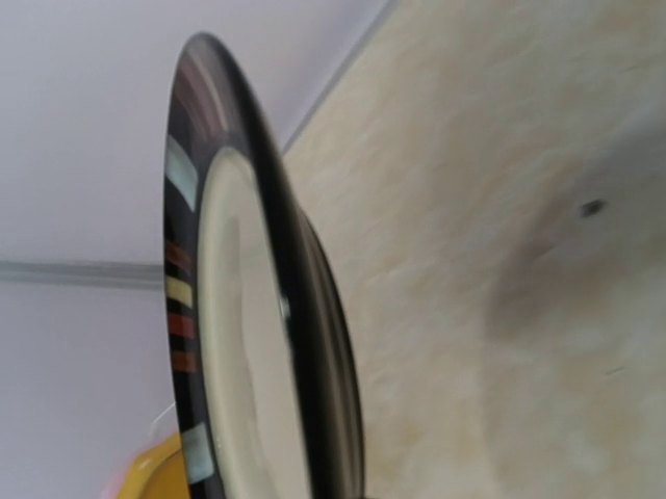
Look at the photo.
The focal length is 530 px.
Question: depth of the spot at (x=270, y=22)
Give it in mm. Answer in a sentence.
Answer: The z-distance from the camera to the spot at (x=270, y=22) is 487 millimeters.

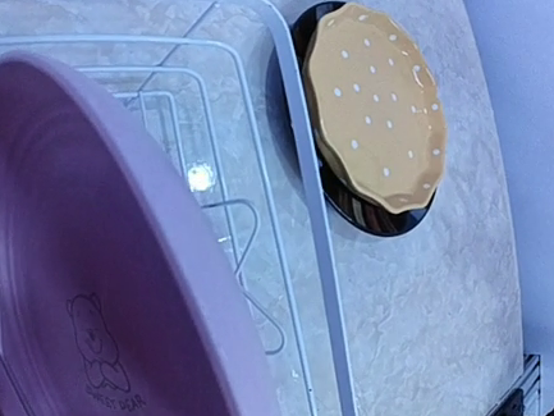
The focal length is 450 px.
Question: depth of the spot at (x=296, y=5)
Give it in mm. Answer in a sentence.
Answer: The z-distance from the camera to the spot at (x=296, y=5) is 390 millimeters.

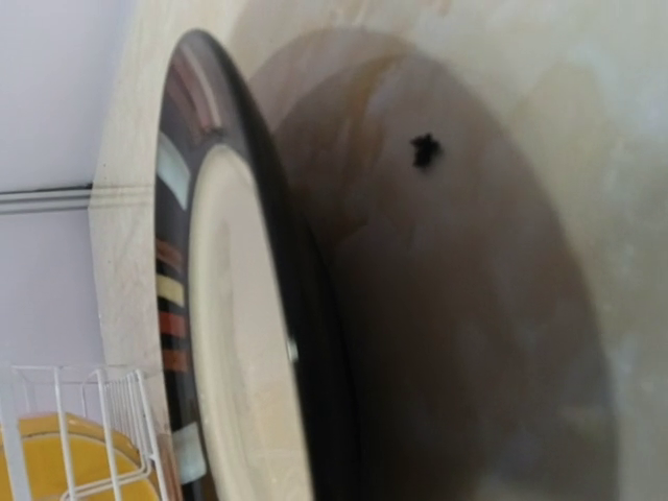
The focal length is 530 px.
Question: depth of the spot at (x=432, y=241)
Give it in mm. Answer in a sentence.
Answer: The z-distance from the camera to the spot at (x=432, y=241) is 116 millimeters.

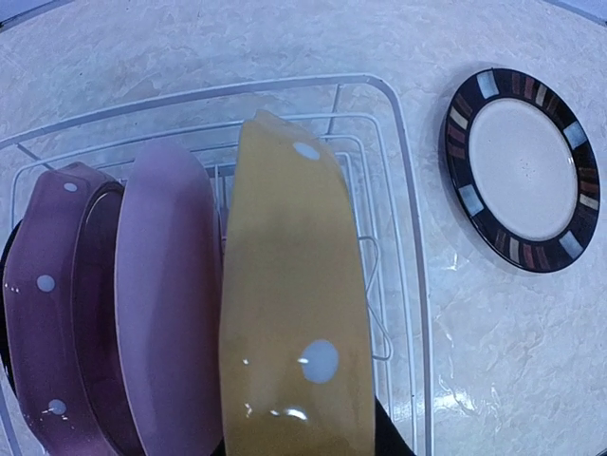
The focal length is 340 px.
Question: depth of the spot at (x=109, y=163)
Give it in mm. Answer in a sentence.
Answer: The z-distance from the camera to the spot at (x=109, y=163) is 286 millimeters.

